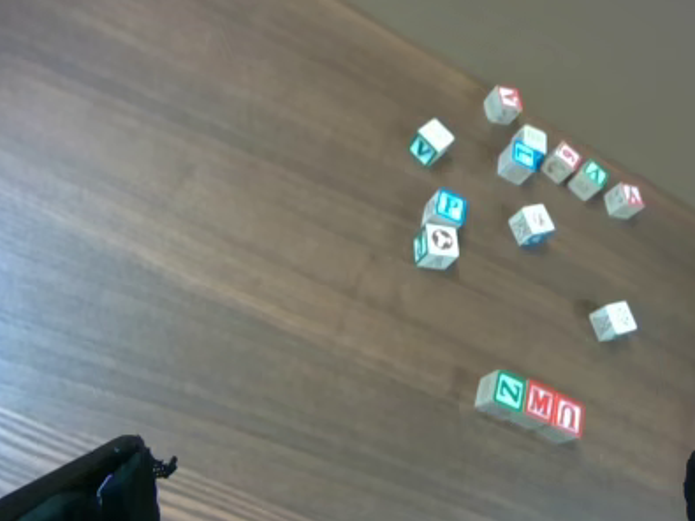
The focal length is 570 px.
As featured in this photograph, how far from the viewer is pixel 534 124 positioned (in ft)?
2.186

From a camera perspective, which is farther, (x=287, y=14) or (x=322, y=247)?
(x=287, y=14)

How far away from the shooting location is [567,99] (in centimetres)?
64.3

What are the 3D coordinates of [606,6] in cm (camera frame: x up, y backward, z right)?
(25.5, -53.9, 25.8)

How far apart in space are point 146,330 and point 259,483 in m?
0.133

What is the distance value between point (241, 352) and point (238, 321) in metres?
0.025

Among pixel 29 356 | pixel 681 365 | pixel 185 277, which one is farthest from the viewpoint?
pixel 681 365

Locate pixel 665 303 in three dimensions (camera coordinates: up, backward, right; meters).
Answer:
(-0.049, -0.606, 0.363)

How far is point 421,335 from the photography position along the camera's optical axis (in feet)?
1.607

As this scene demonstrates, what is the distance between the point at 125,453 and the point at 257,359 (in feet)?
1.142

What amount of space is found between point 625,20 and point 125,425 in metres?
0.569

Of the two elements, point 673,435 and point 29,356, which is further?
point 673,435

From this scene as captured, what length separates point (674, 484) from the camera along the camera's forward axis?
0.503m

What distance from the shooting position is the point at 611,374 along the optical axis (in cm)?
53.7

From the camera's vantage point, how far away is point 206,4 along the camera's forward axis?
579mm

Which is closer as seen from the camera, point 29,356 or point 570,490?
point 29,356

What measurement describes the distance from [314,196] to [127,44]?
8.16 inches

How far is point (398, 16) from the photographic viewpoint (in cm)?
63.7

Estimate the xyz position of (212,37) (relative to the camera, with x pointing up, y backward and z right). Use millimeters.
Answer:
(210, -563, -125)

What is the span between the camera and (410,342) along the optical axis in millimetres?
483

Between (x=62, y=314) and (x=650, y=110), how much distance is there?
60.9 centimetres

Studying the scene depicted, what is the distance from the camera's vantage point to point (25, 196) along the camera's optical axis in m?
0.441

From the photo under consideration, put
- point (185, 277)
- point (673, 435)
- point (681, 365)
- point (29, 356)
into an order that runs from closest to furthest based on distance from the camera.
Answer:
point (29, 356) → point (185, 277) → point (673, 435) → point (681, 365)
